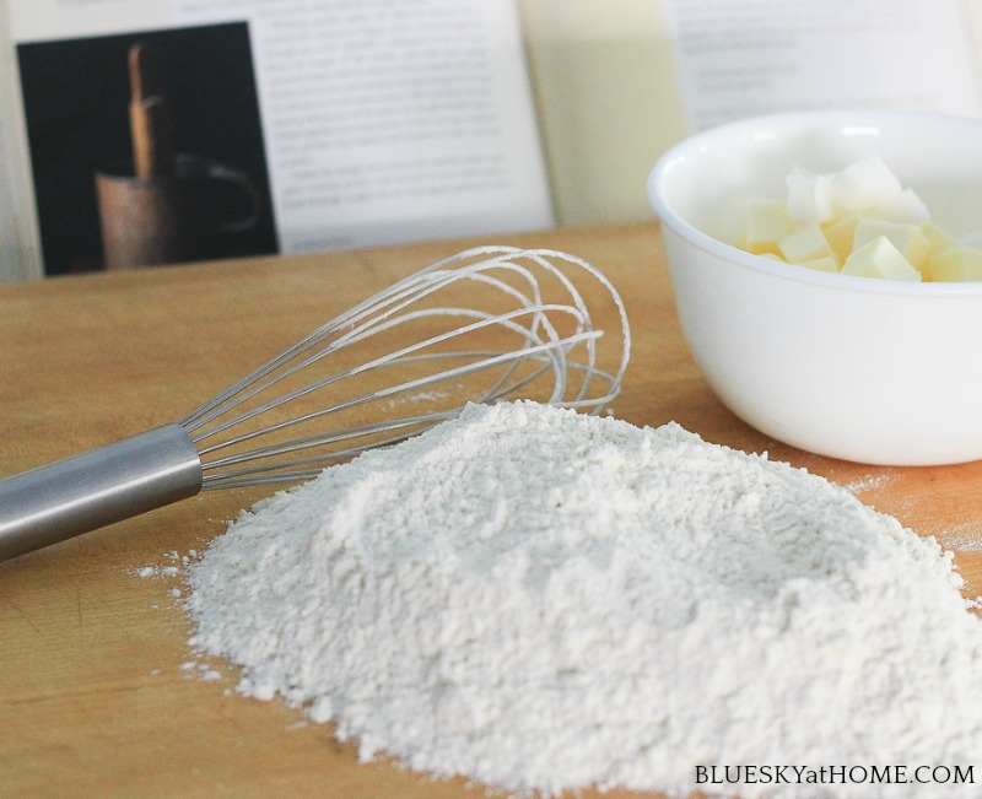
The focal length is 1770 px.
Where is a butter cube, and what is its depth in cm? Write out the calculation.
Location: (879, 262)
Opposite edges: (847, 258), (920, 273)
Span in pixels = sqrt((920 - 847)^2 + (273 - 258)^2) = 75 px
Real span: about 2.1 cm
Distance from the camera = focal length * real span / span in pixels = 1770 * 2.1 / 75 = 49.6 cm
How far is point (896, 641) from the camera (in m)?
0.444
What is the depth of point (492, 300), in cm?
61.2
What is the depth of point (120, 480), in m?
0.484
